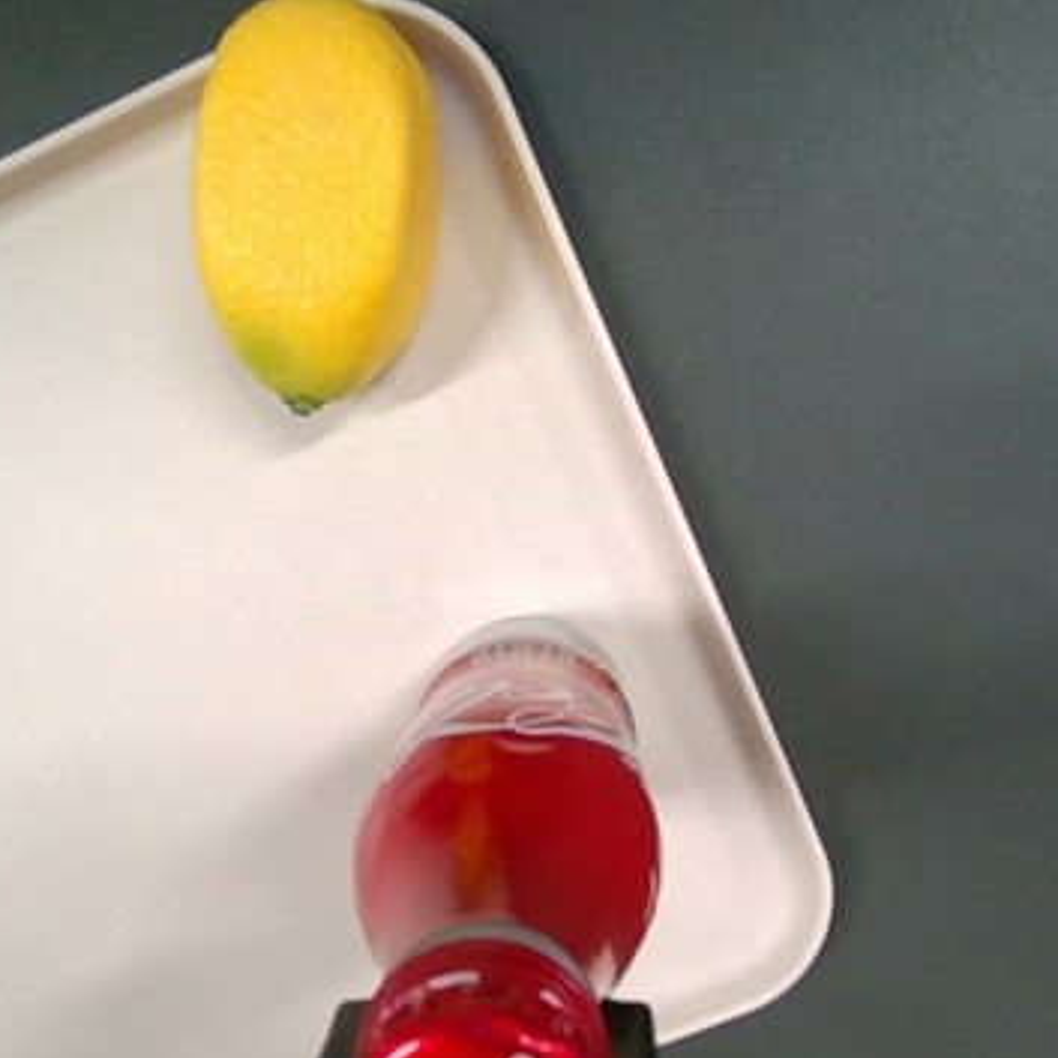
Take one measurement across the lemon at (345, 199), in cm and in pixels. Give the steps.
Actual size ≈ 4.9 cm
Opposite edges: (193, 199), (439, 199)
Size in pixels = 439 - 193 = 246 px
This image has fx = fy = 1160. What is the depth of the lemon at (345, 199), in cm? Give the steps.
Depth = focal length · actual size / size in pixels = 1160 · 4.9 / 246 = 23.1 cm
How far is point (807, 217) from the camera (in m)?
0.271
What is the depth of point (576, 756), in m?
0.175
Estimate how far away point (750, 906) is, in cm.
30.2
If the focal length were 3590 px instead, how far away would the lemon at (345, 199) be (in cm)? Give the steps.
Depth = focal length · actual size / size in pixels = 3590 · 4.9 / 246 = 71.5 cm
